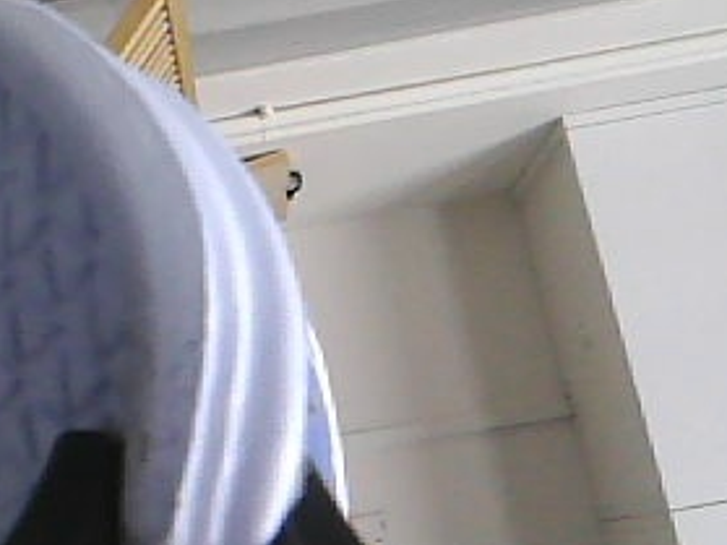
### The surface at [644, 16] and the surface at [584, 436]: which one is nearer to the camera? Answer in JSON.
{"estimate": "surface at [644, 16]"}

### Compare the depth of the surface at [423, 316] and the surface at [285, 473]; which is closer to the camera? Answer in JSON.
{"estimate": "surface at [285, 473]"}

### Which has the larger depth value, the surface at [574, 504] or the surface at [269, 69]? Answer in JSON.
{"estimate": "surface at [574, 504]"}

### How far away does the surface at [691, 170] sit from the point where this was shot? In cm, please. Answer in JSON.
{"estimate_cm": 153}

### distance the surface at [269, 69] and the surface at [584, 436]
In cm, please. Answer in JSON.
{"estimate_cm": 70}

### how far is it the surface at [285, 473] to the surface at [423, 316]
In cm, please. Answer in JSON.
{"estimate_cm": 175}

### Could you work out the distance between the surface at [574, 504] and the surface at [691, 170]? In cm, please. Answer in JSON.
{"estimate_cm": 51}

